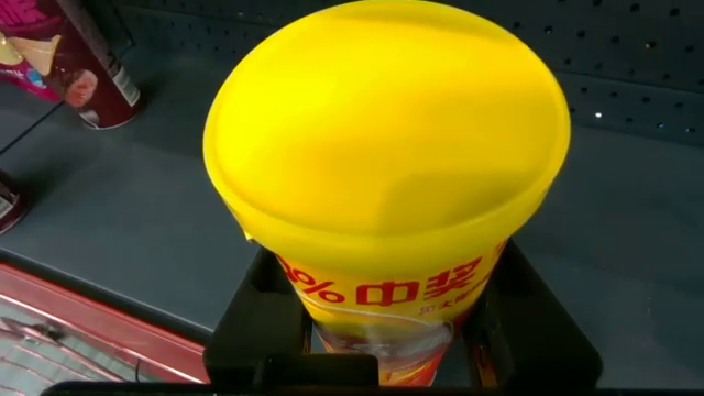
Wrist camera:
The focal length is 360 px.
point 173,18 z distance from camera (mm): 413
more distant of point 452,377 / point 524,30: point 524,30
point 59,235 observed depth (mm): 288
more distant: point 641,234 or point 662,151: point 662,151
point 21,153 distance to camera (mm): 351
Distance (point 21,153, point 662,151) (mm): 603
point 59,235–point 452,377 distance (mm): 314
